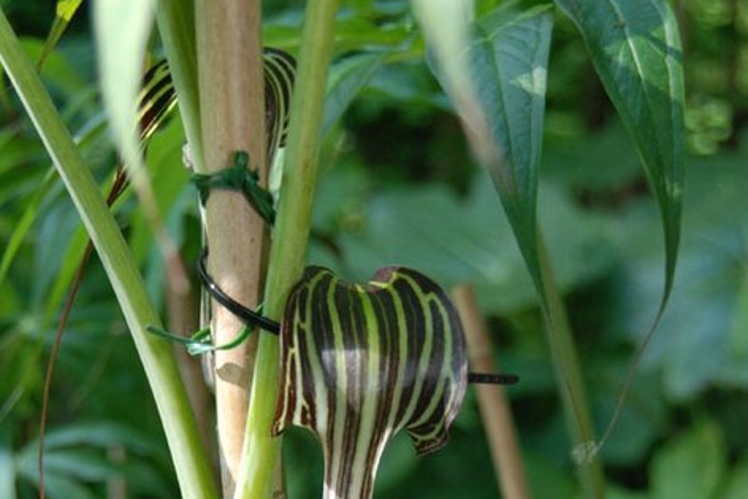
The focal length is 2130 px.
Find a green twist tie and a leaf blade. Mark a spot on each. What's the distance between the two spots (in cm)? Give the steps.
Green twist tie: at (200, 341), depth ≈ 48.8 cm
Leaf blade: at (633, 65), depth ≈ 46.6 cm
Difference in the image plane ≈ 11.2 cm
Depth difference = 48.8 - 46.6 = 2.2 cm
Distance = sqrt(difference in the image plane^2 + depth difference^2) = sqrt(11.2^2 + 2.2^2) = 11.4 cm
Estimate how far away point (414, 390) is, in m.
0.452
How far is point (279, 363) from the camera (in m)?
0.447
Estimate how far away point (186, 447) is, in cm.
47.7
